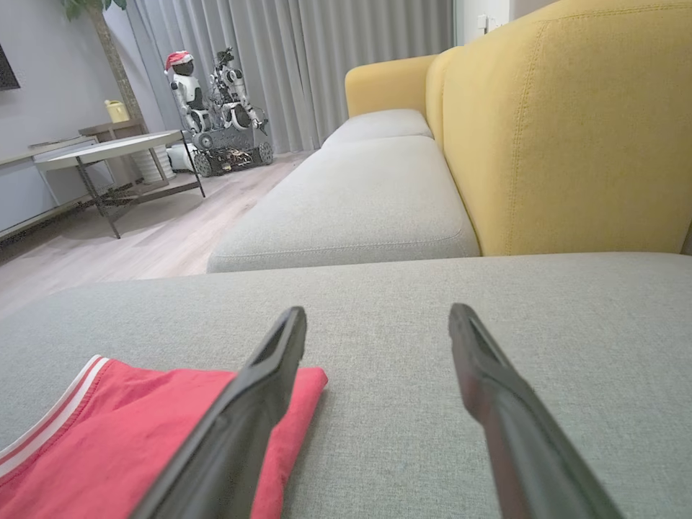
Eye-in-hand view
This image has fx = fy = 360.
[request] How far into the scene is the surface at [620, 217], counting from the camera?
[reply] 51.1 cm
[request] Can you tell me which is farther away, the surface at [321, 411] or the surface at [316, 127]?
[reply] the surface at [316, 127]
[request] Compute the norm of the vector from the surface at [620, 217] to the surface at [316, 127].
[reply] 357.7 cm
[request] how far away is the surface at [611, 452] from the camera in this shot
[reply] 20.7 cm
[request] What's farther from the viewpoint: the surface at [87, 329] or the surface at [464, 55]?
[reply] the surface at [464, 55]
[request] What's the camera depth reading for the surface at [533, 76]?
[reply] 48.1 cm
[request] how far is it the surface at [321, 411] to the surface at [87, 329]
[reply] 36.3 cm
[request] What's the spatial distance between the surface at [533, 76] and the surface at [464, 55]?
[reply] 56.1 cm
